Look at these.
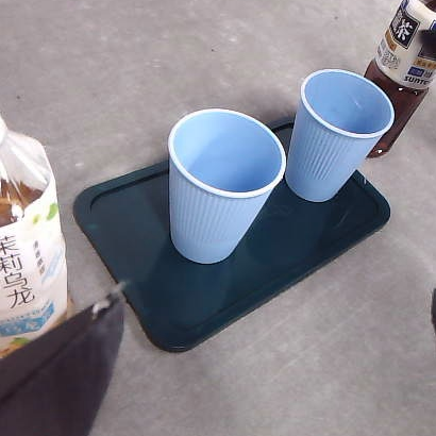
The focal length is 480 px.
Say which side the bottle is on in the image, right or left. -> right
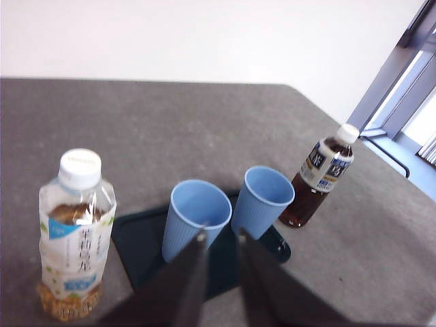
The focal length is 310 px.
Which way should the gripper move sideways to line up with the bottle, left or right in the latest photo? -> left
